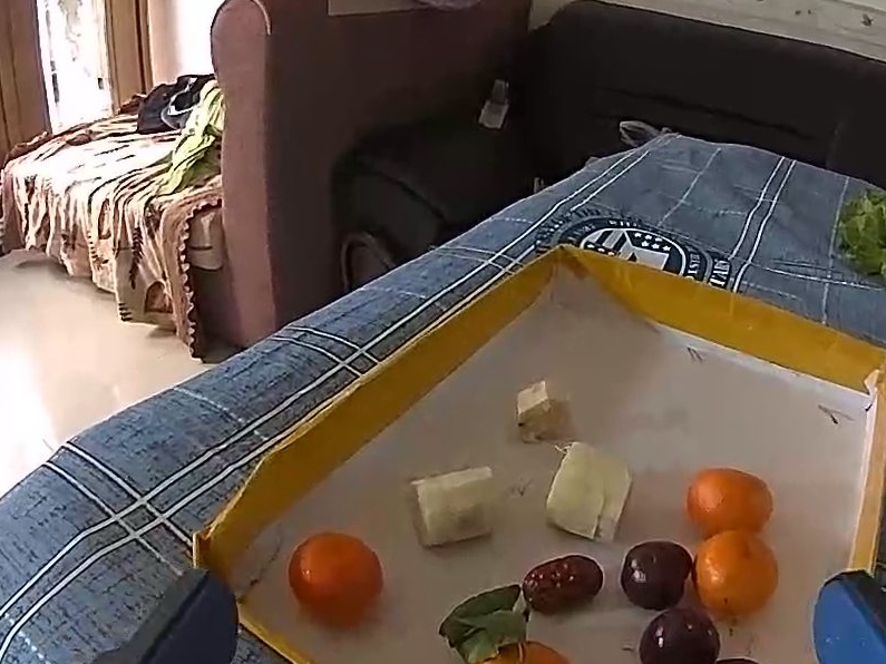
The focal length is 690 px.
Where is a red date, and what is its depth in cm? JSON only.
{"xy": [563, 583], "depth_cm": 25.0}
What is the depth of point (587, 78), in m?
1.65
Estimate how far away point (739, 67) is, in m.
1.49
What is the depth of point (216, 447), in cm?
30.5
